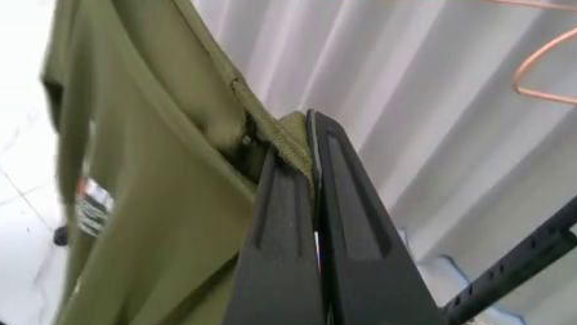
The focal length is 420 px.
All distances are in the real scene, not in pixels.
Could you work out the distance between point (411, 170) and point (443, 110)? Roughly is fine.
210 mm.
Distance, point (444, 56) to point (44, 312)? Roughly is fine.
1160 mm.
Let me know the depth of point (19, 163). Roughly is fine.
1128 mm.
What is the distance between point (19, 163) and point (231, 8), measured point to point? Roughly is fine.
823 mm.
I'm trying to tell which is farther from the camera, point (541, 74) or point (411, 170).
Point (411, 170).
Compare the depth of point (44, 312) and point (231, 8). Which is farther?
Point (231, 8).
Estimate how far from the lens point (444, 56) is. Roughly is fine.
1112 mm.
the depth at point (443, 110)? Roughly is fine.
1170 mm.
